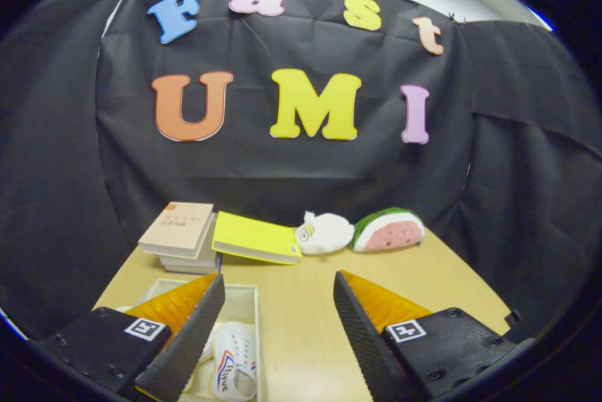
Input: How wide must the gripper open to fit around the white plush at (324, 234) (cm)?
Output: Something like 18.1 centimeters.
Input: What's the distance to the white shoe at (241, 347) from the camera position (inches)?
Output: Approximately 11.8 inches.
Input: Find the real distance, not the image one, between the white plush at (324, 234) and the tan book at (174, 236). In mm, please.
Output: I get 426 millimeters.
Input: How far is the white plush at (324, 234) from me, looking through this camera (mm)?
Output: I'd say 646 millimeters.
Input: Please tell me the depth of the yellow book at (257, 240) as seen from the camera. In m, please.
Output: Approximately 0.594 meters.
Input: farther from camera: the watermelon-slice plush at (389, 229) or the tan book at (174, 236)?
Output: The watermelon-slice plush is farther.
